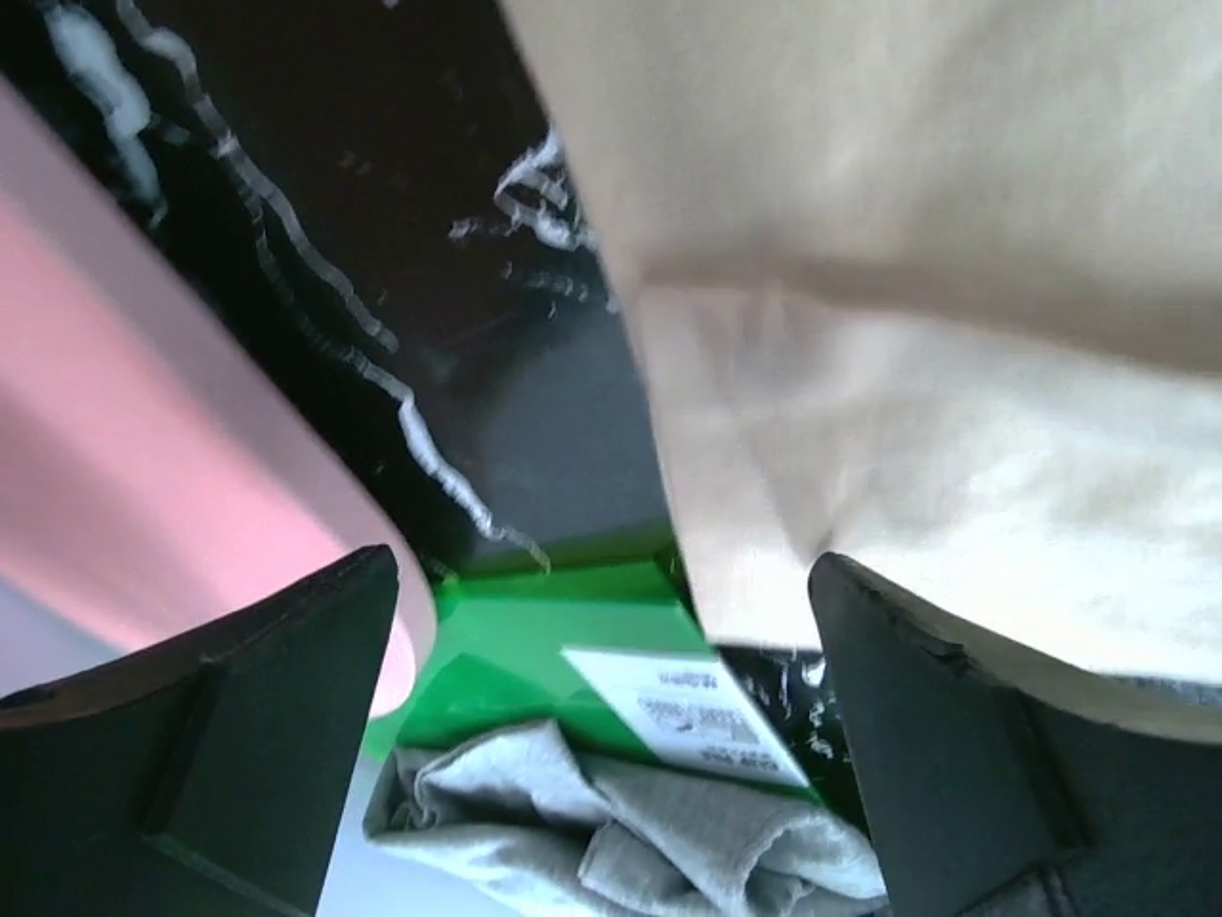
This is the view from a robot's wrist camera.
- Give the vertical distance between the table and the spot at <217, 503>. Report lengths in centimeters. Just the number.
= 2.8
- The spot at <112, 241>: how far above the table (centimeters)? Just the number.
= 1.9
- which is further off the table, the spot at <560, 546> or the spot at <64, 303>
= spot at <64, 303>
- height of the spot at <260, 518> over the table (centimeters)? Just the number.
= 2.8
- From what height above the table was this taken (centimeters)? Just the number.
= 10.9
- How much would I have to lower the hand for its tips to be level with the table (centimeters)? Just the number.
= 2.6
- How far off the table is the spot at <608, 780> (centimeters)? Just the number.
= 1.9
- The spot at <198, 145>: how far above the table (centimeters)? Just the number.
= 0.0
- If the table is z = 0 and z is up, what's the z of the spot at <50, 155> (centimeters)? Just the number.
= 1.6
